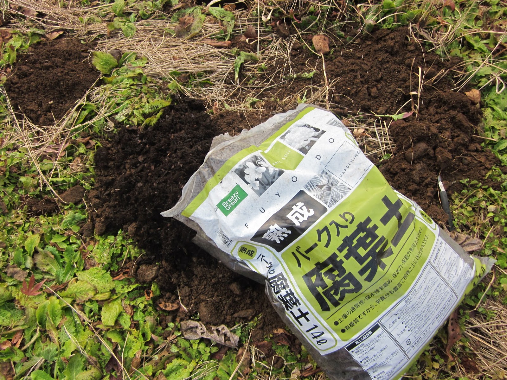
Quick check: how far is the fallen dead leaf located at (209, 333) from the green weed leaf located at (97, 279) in millimetres? Reply in plain English.
Approximately 228 mm.
Depth of the green weed leaf located at (97, 279) from the viewer in millimetres? Reply in plain English.
The depth is 633 mm.
How long is the fallen dead leaf located at (209, 333) from one end to the other in millimetres? Reply in plain English.
Around 103 mm long.
